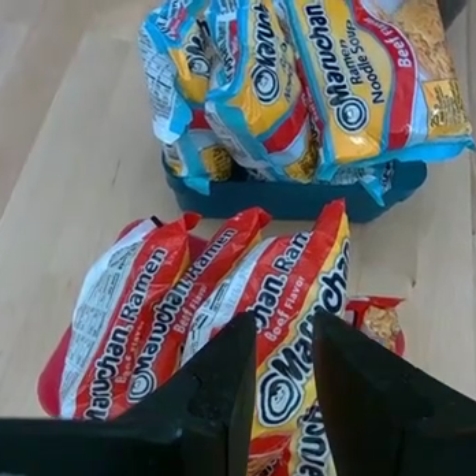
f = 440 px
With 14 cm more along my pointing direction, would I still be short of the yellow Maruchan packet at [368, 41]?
Yes

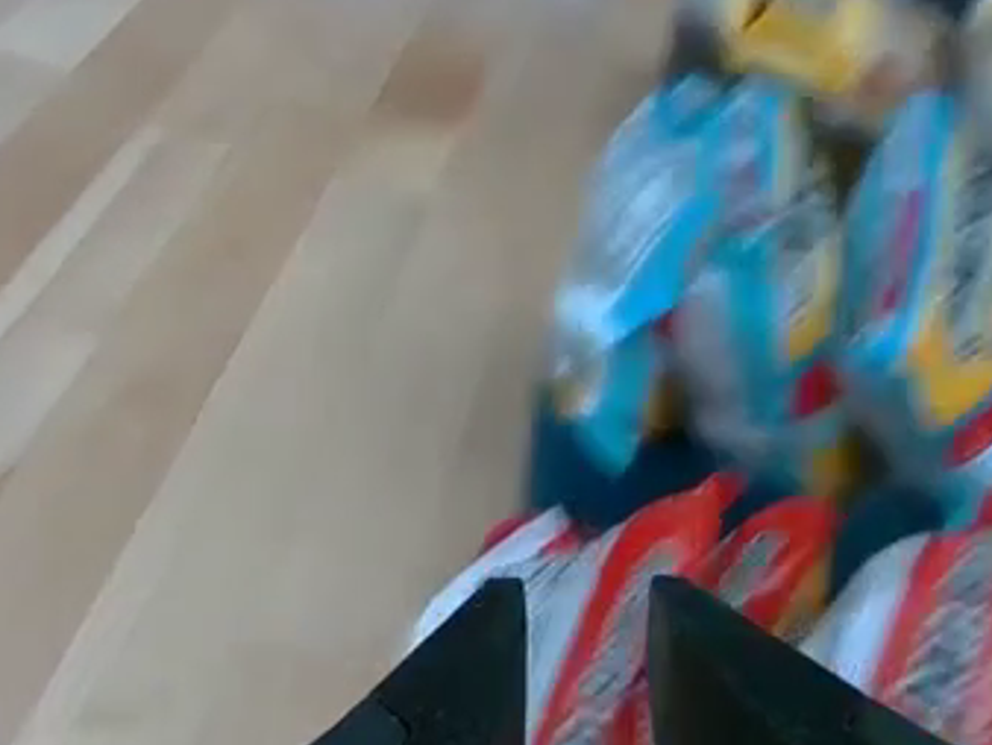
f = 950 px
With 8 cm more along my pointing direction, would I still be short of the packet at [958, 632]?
No

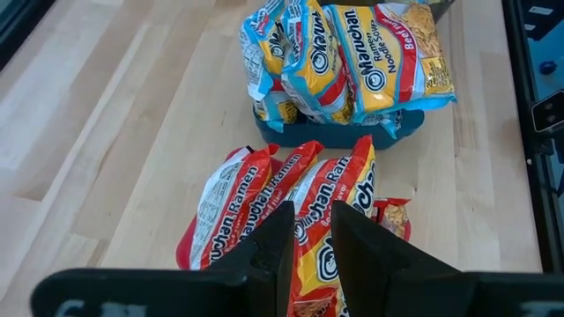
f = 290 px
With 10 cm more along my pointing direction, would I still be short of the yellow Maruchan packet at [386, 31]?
Yes

